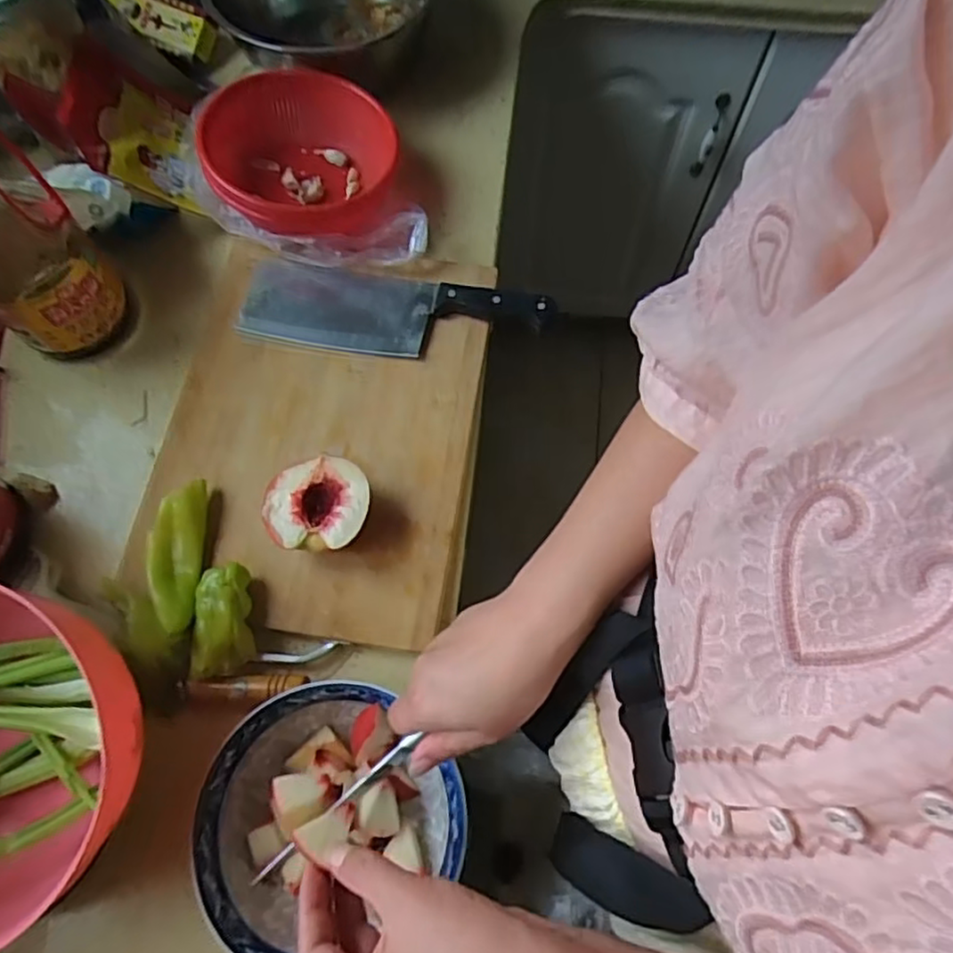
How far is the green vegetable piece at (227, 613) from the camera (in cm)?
49.8
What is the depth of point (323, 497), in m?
0.50
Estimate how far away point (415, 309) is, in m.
0.58
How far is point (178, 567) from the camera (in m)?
0.49
